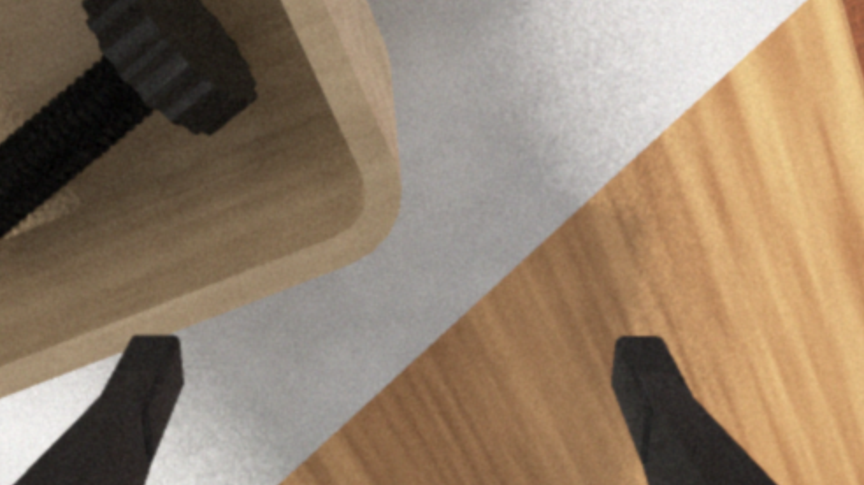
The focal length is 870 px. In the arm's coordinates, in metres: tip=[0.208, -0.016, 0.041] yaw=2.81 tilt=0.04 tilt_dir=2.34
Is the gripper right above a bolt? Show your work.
Bolt: pixel (93, 111)
Going straight down, the gripper lands at: (386, 139)
Gap right in the image ≈ -0.060 m
Gap up in the image ≈ 0.016 m
Image right, in the arm's axes = (cos(yaw), sin(yaw)) = (cos(2.81), sin(2.81)) = (-0.946, 0.326)
Image up, in the arm's axes = (-sin(yaw), cos(yaw)) = (-0.326, -0.946)
Move = gap right * image right + gap up * image up = -0.060 * (-0.946, 0.326) + 0.016 * (-0.326, -0.946) = (0.052, -0.035) m
Goal = tip + move = (0.208, -0.016) + (0.052, -0.035) = (0.260, -0.051) m
Distance to move = sqrt(0.052^2 + (-0.035)^2) = 0.063 m
Lined up (within 0.02 m)? 0.063 >= 0.02, so no
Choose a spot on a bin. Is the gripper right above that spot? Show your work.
Bin: pixel (21, 36)
Going straight down, the gripper lands at: (386, 139)
Gap right in the image ≈ -0.083 m
Gap up in the image ≈ 0.026 m
Image right, in the arm's axes = (cos(yaw), sin(yaw)) = (cos(2.81), sin(2.81)) = (-0.946, 0.326)
Image up, in the arm's axes = (-sin(yaw), cos(yaw)) = (-0.326, -0.946)
Move = gap right * image right + gap up * image up = -0.083 * (-0.946, 0.326) + 0.026 * (-0.326, -0.946) = (0.070, -0.052) m
Goal = tip + move = (0.208, -0.016) + (0.070, -0.052) = (0.278, -0.068) m
Distance to move = sqrt(0.070^2 + (-0.052)^2) = 0.087 m
Lined up (within 0.02 m)? 0.087 >= 0.02, so no
